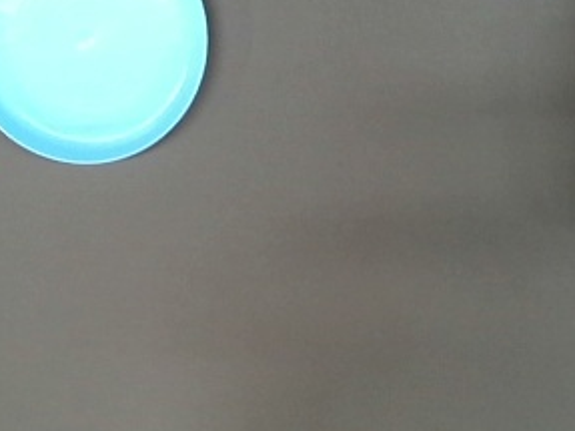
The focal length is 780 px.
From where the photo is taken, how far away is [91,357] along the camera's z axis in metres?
0.638

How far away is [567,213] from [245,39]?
0.934ft

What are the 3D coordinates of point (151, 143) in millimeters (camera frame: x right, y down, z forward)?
(-103, -54, 574)

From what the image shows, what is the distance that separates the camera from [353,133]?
598 millimetres

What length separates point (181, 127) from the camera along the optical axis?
0.591m

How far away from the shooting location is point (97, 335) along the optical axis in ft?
2.077

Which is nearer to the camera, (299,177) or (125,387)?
(299,177)

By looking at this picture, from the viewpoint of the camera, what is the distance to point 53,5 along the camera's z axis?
55.7 centimetres

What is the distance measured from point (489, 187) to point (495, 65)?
0.094 metres

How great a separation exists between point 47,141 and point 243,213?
0.161 meters

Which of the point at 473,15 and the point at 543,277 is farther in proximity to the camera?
the point at 543,277

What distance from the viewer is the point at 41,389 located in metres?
0.644

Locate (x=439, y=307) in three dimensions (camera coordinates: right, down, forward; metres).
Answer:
(0.121, 0.074, 0.638)

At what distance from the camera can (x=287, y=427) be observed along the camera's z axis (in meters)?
0.662

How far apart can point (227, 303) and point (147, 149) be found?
0.141 metres

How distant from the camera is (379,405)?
660 millimetres

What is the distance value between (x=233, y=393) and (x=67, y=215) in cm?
20.2

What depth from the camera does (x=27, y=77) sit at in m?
0.570

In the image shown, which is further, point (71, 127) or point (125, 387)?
point (125, 387)

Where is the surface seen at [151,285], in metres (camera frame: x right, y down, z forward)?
(-0.111, 0.056, 0.624)

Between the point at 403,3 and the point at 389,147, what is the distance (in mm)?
108
